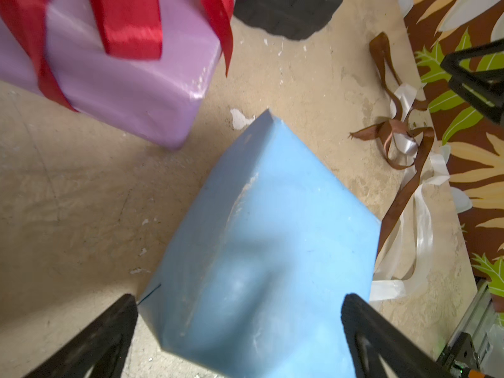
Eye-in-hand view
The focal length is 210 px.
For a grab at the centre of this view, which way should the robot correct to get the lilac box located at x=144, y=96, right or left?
left

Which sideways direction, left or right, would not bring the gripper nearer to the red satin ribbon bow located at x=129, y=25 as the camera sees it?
right

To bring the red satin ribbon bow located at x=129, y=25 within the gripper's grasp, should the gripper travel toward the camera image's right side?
no

